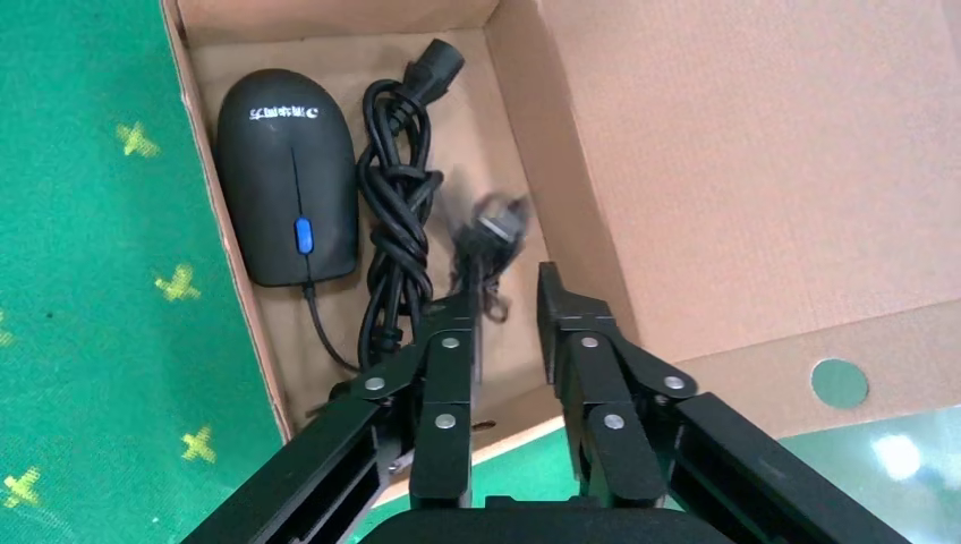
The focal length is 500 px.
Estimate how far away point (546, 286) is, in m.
0.140
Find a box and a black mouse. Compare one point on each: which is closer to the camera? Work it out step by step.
Box: at (722, 135), depth ≈ 25.5 cm
Black mouse: at (285, 146), depth ≈ 22.7 cm
Compare the depths: 22.7 < 25.5
Answer: black mouse
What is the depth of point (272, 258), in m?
0.232
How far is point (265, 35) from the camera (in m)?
0.254
